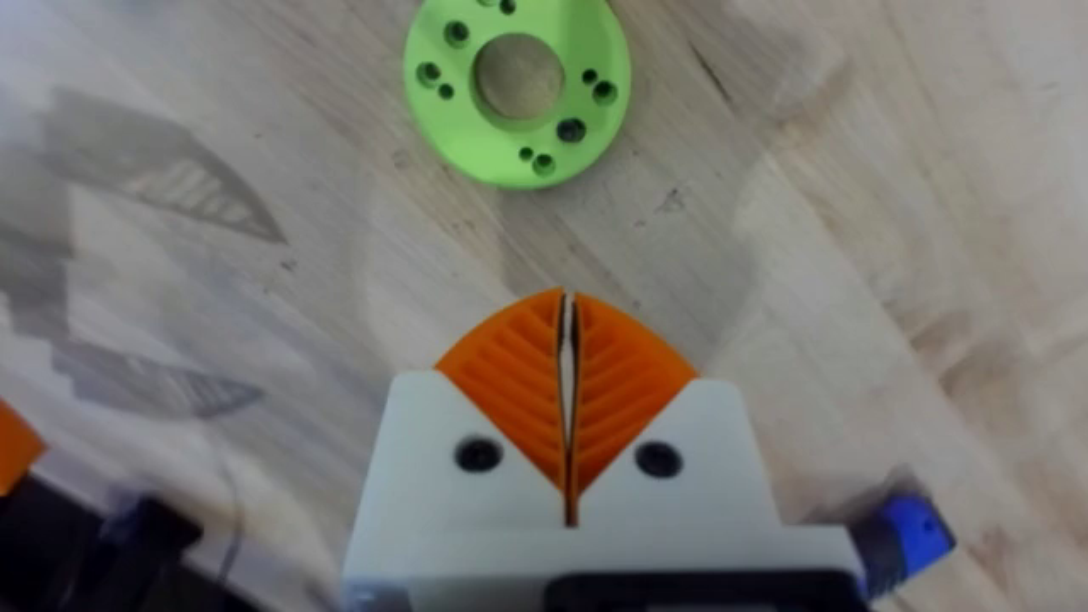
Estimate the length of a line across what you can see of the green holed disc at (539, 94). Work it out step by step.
Actual size ≈ 8.7 cm
Edge pixels: (407, 94), (628, 94)
Size in pixels = 628 - 407 = 221 px
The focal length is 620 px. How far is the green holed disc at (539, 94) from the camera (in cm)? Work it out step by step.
Depth = focal length * actual size / size in pixels = 620 * 8.7 / 221 = 24.4 cm
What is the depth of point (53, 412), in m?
0.36
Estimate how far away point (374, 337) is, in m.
0.33
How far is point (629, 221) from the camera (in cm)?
29.6
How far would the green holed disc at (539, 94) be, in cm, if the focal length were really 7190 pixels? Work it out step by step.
Depth = focal length * actual size / size in pixels = 7190 * 8.7 / 221 = 283.0 cm
